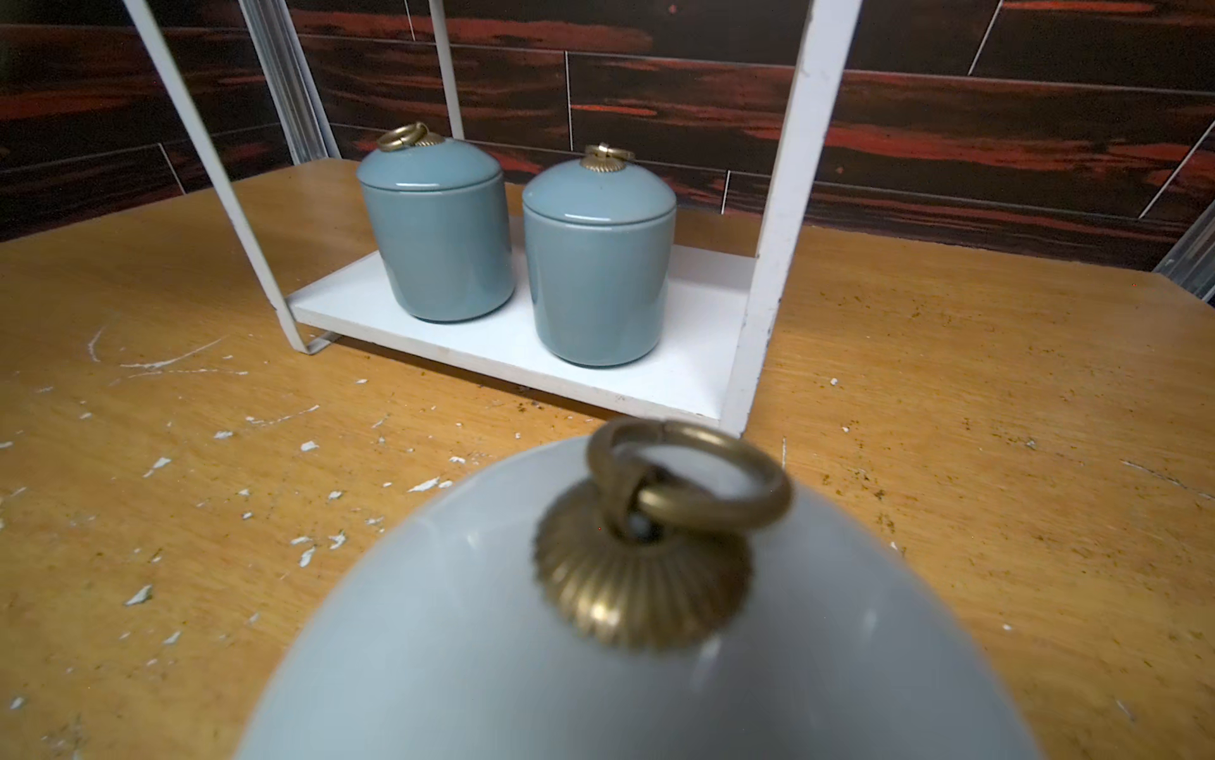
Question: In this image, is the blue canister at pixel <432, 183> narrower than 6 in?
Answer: Yep

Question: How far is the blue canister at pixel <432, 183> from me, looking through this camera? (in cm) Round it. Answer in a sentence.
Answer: In this image, the depth of the blue canister at pixel <432, 183> is roughly 22 cm.

